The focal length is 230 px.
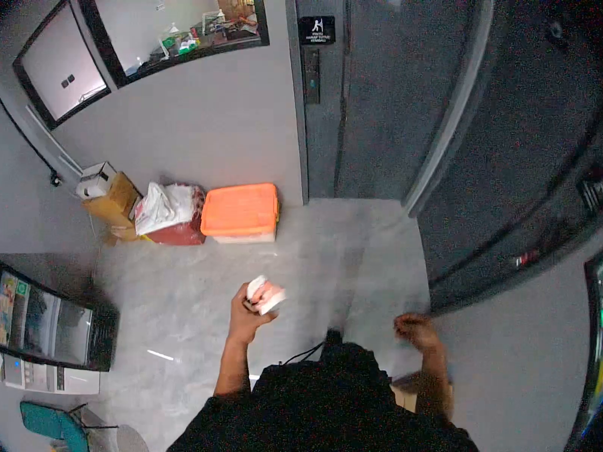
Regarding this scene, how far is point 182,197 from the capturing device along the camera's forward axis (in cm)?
139.1

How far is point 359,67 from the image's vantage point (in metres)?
0.87

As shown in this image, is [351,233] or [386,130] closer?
[386,130]

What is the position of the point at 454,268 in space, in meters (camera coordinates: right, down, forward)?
(0.699, 0.183, 0.870)

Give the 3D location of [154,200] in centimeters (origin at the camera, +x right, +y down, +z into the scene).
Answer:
(-94.2, -17.5, 127.0)

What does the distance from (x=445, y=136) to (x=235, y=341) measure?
1.37 m

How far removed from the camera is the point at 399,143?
48.47 inches

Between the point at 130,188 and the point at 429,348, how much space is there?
1.89m

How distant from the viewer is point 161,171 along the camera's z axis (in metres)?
1.37

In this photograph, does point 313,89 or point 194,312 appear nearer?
point 313,89

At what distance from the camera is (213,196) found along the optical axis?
1471 millimetres

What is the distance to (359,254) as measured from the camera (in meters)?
1.52

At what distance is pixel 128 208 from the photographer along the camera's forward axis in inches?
54.73

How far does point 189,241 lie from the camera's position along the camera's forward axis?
143.9cm

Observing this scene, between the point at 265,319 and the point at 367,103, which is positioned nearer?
the point at 265,319

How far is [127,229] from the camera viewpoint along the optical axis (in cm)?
141.8

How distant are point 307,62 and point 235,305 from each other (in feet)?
3.12

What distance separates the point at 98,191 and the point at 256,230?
1255mm

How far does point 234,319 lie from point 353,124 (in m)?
1.13

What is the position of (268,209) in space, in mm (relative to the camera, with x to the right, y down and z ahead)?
(-209, -107, 1457)

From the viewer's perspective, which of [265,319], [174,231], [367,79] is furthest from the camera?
[174,231]

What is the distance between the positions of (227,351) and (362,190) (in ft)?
4.84

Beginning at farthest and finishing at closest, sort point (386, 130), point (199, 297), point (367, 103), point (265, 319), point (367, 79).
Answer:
point (199, 297) → point (386, 130) → point (367, 103) → point (367, 79) → point (265, 319)
